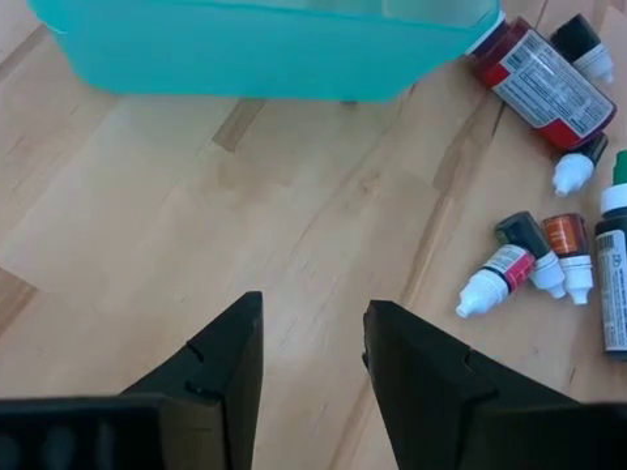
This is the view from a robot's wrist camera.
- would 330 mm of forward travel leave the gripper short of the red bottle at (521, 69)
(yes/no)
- no
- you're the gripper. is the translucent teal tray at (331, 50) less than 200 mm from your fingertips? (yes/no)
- yes
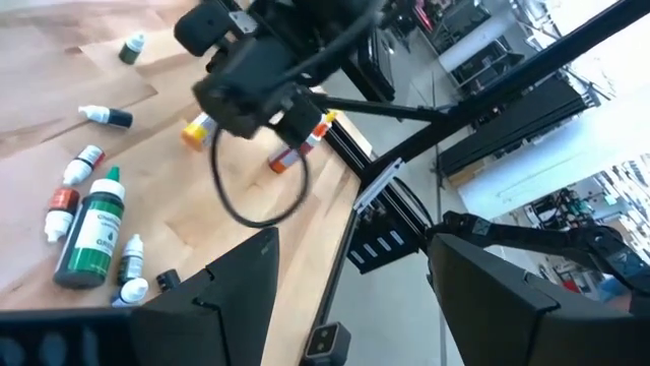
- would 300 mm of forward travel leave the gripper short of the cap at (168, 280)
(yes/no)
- no
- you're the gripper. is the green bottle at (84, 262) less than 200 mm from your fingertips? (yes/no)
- no
